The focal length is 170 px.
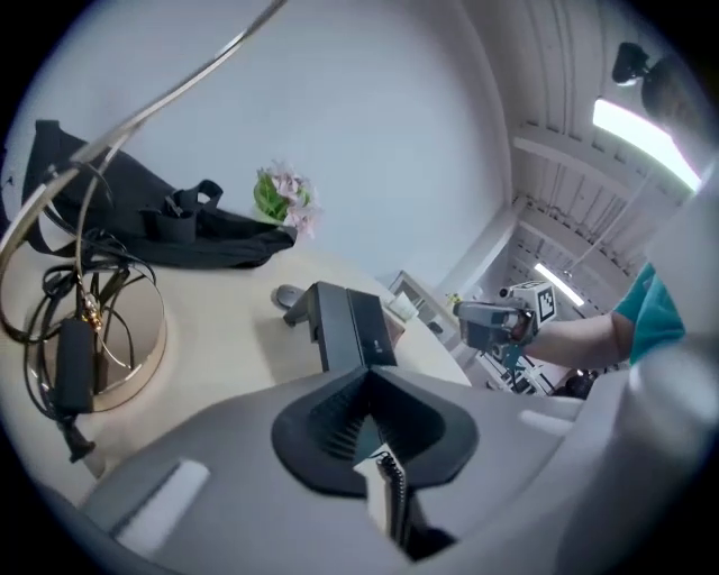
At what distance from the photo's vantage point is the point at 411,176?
1.072 m

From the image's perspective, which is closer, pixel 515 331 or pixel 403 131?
pixel 515 331

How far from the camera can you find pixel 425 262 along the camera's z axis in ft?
6.153

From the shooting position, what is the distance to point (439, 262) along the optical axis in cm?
207.0

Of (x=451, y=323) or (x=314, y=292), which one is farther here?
(x=451, y=323)

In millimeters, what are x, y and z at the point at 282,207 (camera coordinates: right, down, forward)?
(-161, -162, 309)

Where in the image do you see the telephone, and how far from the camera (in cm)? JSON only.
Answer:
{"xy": [351, 327], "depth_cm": 19.0}

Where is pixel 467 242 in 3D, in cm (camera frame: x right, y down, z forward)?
(150.7, -63.6, 214.6)

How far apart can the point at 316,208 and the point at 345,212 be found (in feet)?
2.406

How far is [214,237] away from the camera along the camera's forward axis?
0.638ft

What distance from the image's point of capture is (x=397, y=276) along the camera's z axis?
1769 millimetres

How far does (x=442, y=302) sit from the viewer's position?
1.534m

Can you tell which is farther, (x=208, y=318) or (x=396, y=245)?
(x=396, y=245)

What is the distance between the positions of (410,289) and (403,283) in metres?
0.239

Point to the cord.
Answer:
[75,365]

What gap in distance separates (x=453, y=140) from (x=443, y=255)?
51.01 inches

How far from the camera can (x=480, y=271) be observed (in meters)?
2.381

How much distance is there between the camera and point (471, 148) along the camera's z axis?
109.4cm

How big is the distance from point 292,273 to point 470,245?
8.709 feet
